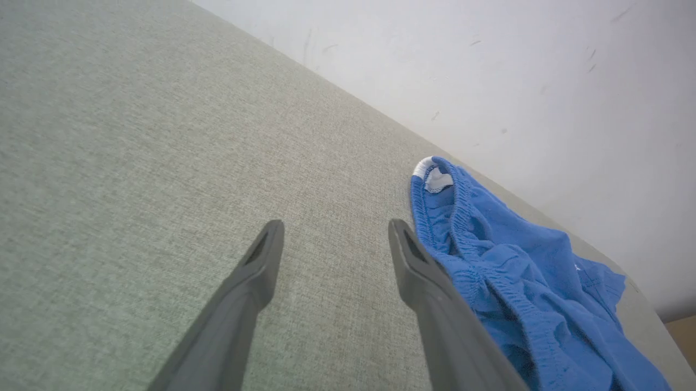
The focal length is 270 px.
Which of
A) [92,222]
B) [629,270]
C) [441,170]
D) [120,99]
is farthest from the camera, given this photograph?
[629,270]

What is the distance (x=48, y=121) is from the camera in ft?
0.441

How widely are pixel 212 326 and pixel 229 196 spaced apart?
10.3 centimetres

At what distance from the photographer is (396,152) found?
287 millimetres

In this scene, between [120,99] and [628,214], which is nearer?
[120,99]

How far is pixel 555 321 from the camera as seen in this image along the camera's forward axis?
14.5 cm

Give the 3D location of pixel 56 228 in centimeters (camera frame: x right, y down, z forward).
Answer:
(-12.5, 1.7, 11.0)

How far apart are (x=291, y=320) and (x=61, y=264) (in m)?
0.099

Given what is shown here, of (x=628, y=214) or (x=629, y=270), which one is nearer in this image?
(x=628, y=214)

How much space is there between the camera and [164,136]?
16.2cm

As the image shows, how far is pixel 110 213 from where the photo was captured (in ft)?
0.402

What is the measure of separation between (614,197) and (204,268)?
0.776 metres

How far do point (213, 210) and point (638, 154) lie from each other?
28.31 inches

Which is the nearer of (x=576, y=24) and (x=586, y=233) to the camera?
(x=576, y=24)

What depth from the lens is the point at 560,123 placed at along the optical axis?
474 millimetres

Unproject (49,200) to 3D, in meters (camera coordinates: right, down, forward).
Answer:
(-0.134, 0.005, 0.114)

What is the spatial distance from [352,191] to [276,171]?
58 mm

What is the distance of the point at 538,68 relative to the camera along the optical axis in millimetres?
424

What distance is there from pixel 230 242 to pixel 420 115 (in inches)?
18.04

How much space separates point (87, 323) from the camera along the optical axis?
0.098 meters

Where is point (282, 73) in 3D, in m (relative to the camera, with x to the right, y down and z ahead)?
(-0.070, -0.128, 0.294)

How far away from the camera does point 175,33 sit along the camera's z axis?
24.5cm

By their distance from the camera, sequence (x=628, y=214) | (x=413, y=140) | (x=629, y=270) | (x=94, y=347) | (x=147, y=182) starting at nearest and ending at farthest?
1. (x=94, y=347)
2. (x=147, y=182)
3. (x=413, y=140)
4. (x=628, y=214)
5. (x=629, y=270)
